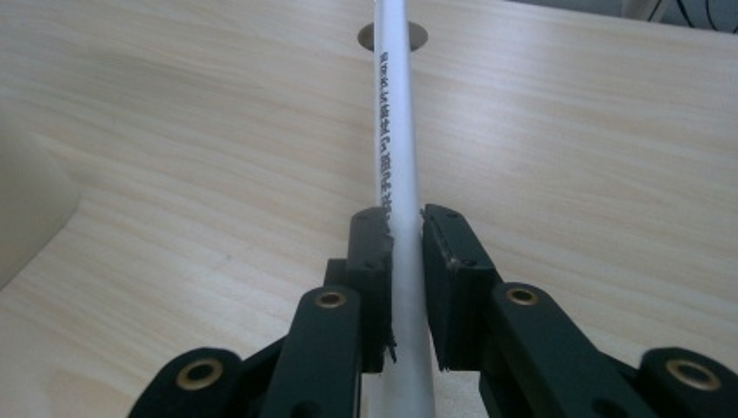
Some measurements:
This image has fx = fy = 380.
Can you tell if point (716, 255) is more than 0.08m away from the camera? yes
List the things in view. A white tube with dark printing, a black gripper, a wood-grain surface with a round hole, some dark cables, and a pale object at the left edge.
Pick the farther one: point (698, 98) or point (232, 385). point (698, 98)
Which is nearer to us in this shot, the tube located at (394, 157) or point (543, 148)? tube located at (394, 157)
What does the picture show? A black two-fingered gripper is positioned around a long white tube above a light wood-grain surface.
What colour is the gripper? Black.
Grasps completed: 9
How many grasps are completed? 9 grasps.
